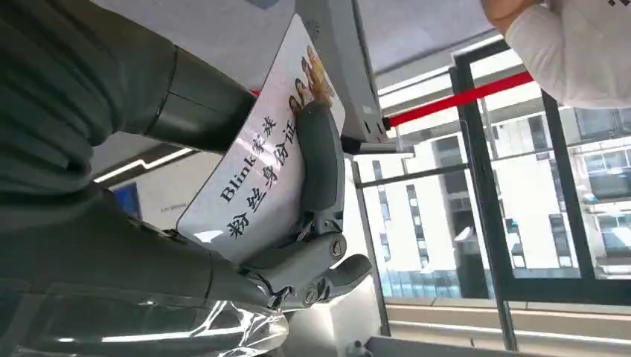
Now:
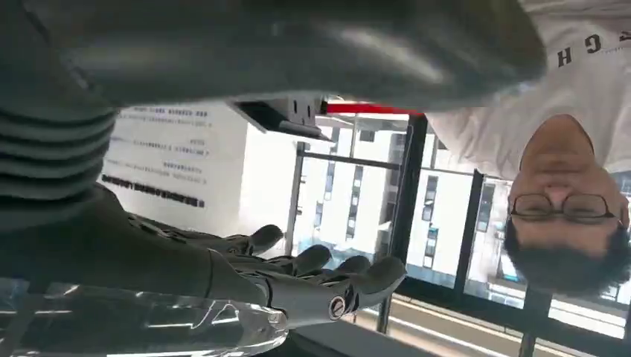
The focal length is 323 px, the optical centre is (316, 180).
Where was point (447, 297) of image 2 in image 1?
[578, 290]
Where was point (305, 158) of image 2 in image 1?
[364, 189]
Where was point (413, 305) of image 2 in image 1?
[535, 311]
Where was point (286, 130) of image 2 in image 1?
[367, 151]
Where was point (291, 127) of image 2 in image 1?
[370, 147]
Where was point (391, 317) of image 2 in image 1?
[518, 332]
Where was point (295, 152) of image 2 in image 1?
[353, 186]
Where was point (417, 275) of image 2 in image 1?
[530, 275]
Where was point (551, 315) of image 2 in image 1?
out of view
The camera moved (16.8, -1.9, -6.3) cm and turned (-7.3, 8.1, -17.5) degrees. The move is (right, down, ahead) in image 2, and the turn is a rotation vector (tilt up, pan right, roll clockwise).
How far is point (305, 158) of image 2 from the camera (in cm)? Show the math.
Match in image 1: (364, 189)
Lens distortion: small
With the camera's turn undone = (364, 189) rotated by (7.3, -8.1, 17.5) degrees = (320, 155)
Parallax in x = 320 - 305 = 15 px
Pixels from centre = 320 - 316 = 4 px
Depth = (focal length * move right - pixels from centre * move ahead) / parallax = (323 * 16.8 - 4 * (-6.3)) / 15 = (5426.4 - (-25.2)) / 15 = 5451.6 / 15 = 363.4 cm
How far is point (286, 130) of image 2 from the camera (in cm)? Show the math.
Match in image 1: (367, 151)
Lens distortion: small
With the camera's turn undone = (367, 151) rotated by (7.3, -8.1, 17.5) degrees = (335, 120)
Parallax in x = 335 - 286 = 49 px
Pixels from centre = 335 - 316 = 19 px
Depth = (focal length * move right - pixels from centre * move ahead) / parallax = (323 * 16.8 - 19 * (-6.3)) / 49 = (5426.4 - (-119.7)) / 49 = 5546.1 / 49 = 113.2 cm
